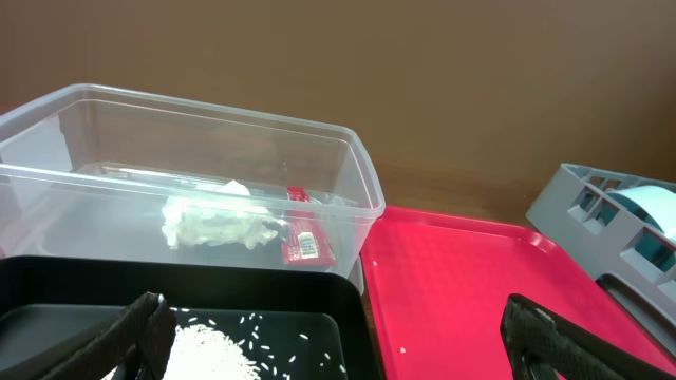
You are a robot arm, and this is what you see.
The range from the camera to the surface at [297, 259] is 0.303 meters.
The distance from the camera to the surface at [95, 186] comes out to 0.236 meters.
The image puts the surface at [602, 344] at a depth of 0.065 meters.
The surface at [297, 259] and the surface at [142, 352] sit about 0.223 meters from each other.
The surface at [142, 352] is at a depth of 0.081 meters.
